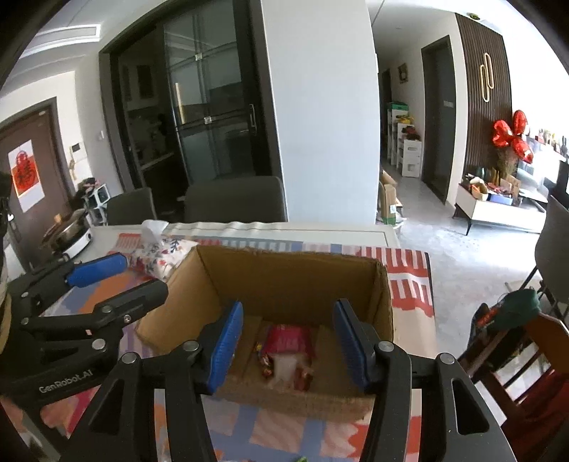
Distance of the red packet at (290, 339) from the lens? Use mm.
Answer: 270 millimeters
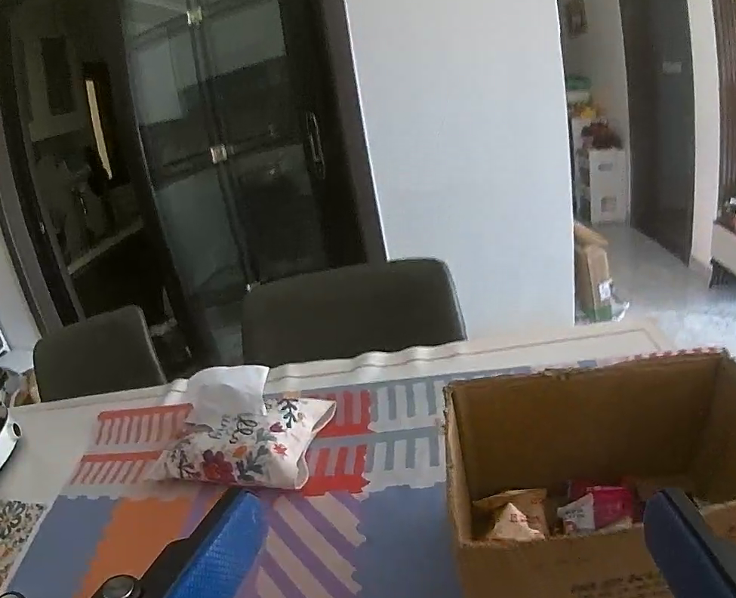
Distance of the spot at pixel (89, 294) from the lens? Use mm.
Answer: 2009 millimeters
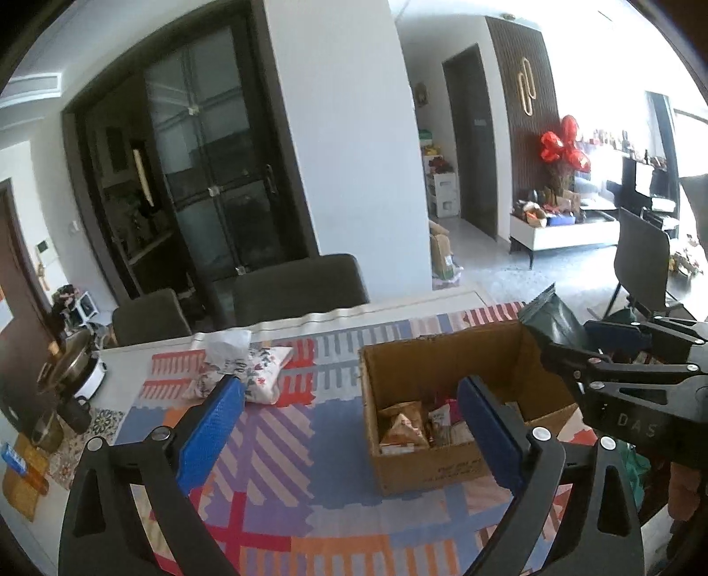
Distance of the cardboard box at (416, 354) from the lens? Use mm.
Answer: 328 millimeters
